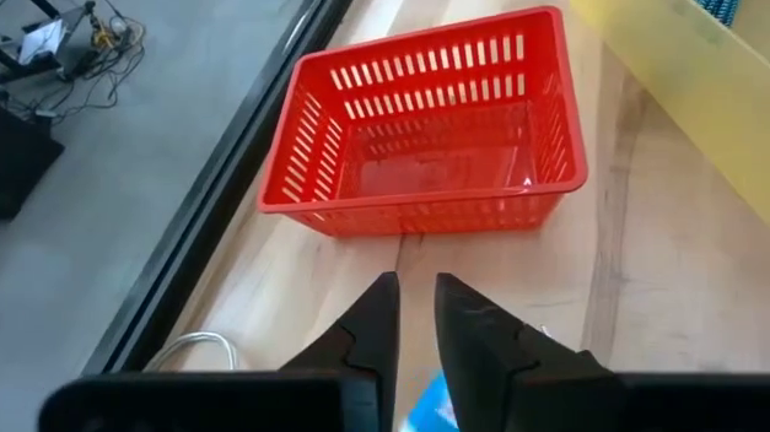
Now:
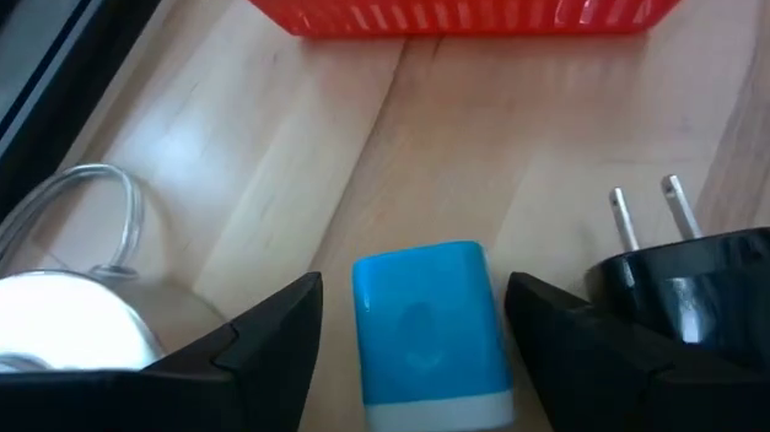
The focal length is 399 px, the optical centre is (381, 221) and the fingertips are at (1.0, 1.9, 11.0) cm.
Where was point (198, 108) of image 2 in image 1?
[268, 288]
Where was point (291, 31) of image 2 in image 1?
[325, 233]
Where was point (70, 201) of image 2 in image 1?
[179, 361]
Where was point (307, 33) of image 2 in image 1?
[336, 234]
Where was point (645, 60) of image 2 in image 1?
[542, 244]
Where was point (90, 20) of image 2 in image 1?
[198, 232]
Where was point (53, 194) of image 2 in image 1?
[167, 356]
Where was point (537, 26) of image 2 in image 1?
[476, 226]
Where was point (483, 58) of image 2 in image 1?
[449, 245]
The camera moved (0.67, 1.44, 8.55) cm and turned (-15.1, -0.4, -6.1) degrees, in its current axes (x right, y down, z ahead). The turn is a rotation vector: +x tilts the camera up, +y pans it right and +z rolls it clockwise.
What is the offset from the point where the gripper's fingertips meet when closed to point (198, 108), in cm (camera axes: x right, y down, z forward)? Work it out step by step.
Same point in image 1: (268, 288)
Lens distortion: small
Without the rotation = (268, 288) rotated by (15.1, 0.4, 6.1) degrees = (271, 170)
Shift in x = 271 - 198 = 73 px
Pixels from centre = 271 - 381 = -110 px
Depth = (focal length * move right - pixels from centre * move ahead) / shift = (399 * 0.67 - (-110) * 8.55) / 73 = (267.33 - (-940.5)) / 73 = 1207.83 / 73 = 16.5 cm
Right of the camera = (x - centre x) * depth / focal length = (198 - 381) * 16.5 / 399 = -7.6 cm
Down from the camera = (y - centre y) * depth / focal length = (108 - 221) * 16.5 / 399 = -4.7 cm
Offset = (right, down, depth) - fingertips = (-7.6, -4.7, 16.5) - (1.0, 1.9, 11.0) = (-8.6, -6.6, 5.5) cm
If I closed now, would that point be between the fingertips? no
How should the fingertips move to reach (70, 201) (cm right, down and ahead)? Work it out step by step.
Same point in image 1: (179, 361)
Lens distortion: small
Without the rotation = (179, 361) rotated by (15.1, 0.4, 6.1) degrees = (184, 230)
Shift in x = 184 - 70 = 114 px
Pixels from centre = 184 - 381 = -197 px
Depth = (focal length * move right - pixels from centre * move ahead) / shift = (399 * 0.67 - (-197) * 8.55) / 114 = (267.33 - (-1684.35)) / 114 = 1951.68 / 114 = 17.1 cm
Right of the camera ≈ -13.5 cm
Down from the camera ≈ -0.8 cm
Offset = (right, down, depth) - fingertips = (-13.5, -0.8, 17.1) - (1.0, 1.9, 11.0) = (-14.5, -2.7, 6.1) cm
If I closed now, would that point be between the fingertips? no
